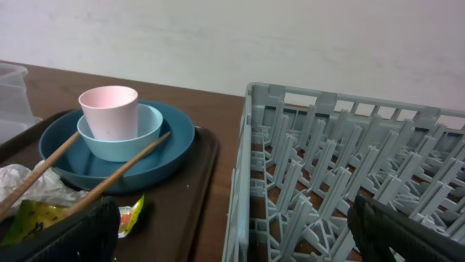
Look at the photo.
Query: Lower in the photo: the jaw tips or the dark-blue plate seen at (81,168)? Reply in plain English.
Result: In the photo, the jaw tips appear lower than the dark-blue plate seen at (81,168).
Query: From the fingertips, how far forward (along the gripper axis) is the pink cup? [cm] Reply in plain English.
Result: Roughly 26.3 cm.
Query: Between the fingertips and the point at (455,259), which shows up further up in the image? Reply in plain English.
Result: In the image, the fingertips appear further up.
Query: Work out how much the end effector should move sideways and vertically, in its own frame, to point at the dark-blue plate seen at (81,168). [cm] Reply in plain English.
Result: It's 20.7 cm to the left and 11.2 cm down.
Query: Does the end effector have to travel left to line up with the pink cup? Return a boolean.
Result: true
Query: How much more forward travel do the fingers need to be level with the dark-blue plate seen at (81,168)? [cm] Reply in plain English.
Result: I'd say 19.9 cm.
